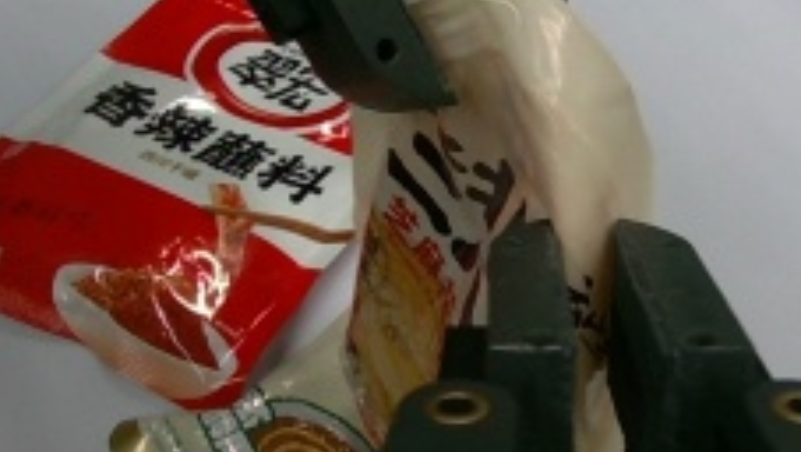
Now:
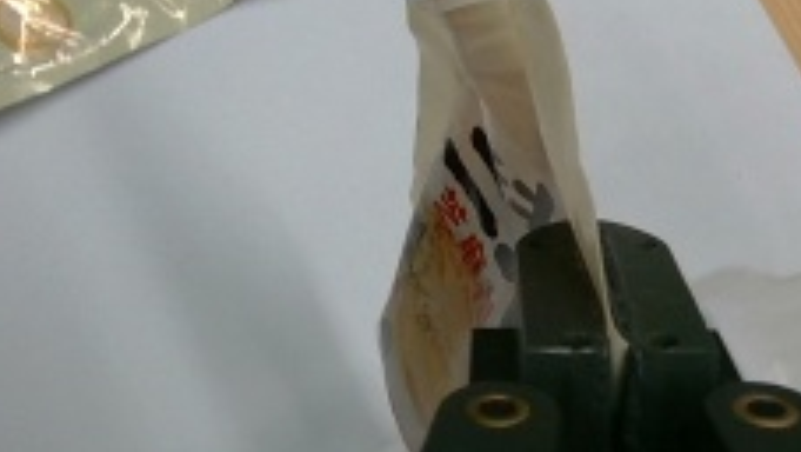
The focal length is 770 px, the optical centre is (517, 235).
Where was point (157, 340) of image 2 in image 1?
out of view
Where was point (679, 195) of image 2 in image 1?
out of view
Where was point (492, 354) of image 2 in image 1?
on the gripper
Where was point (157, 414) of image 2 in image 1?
out of view
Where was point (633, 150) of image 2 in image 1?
out of view
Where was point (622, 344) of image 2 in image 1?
on the gripper
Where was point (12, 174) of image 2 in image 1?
out of view
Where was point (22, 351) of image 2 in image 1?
out of view
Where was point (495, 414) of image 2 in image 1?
on the gripper
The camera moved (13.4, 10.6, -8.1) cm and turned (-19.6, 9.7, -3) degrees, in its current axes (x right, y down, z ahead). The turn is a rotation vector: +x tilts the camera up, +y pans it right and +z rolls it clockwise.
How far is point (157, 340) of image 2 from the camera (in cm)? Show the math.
Match in image 1: out of view, so can't triangulate
Depth ~ 30.8 cm
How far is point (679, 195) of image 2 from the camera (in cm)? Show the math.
Match in image 1: out of view, so can't triangulate
Depth ~ 39.1 cm
